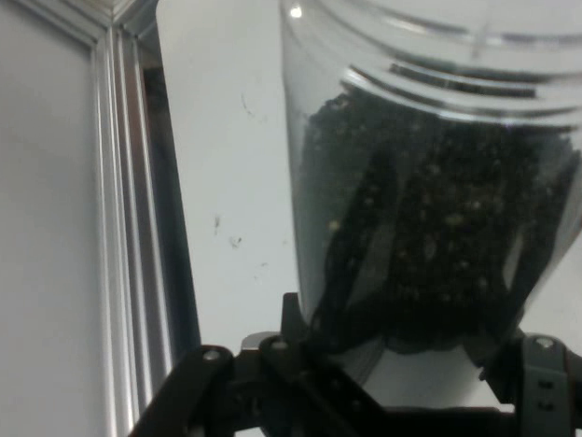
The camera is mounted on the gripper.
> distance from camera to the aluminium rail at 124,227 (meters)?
0.713m
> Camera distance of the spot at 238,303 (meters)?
0.471m
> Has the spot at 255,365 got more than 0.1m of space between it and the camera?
Yes
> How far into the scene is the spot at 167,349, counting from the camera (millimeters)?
642mm
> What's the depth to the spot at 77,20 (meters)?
0.923m
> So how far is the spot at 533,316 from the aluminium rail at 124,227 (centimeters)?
53.0cm
